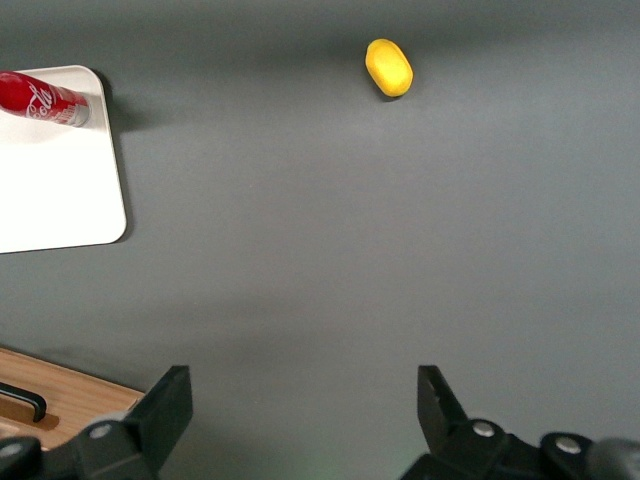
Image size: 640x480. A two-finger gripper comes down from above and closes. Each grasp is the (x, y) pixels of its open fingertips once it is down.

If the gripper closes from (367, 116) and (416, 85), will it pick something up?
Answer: No

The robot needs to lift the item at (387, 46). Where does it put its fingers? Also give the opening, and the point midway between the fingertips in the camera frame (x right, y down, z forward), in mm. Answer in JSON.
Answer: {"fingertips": [[366, 85], [406, 54]], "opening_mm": 72, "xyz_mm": [91, -248, 558]}

